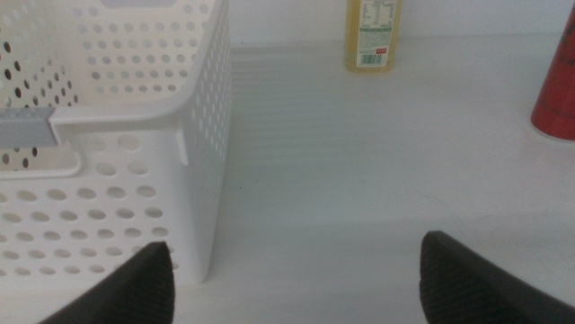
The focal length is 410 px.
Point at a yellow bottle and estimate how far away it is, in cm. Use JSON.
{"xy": [373, 40], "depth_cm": 48.7}
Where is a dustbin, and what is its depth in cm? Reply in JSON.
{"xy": [136, 117], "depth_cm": 17.6}
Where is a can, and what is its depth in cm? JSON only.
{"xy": [557, 91], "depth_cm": 36.9}
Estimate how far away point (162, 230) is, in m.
0.231
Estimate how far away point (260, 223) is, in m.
0.319
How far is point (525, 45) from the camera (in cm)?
59.1
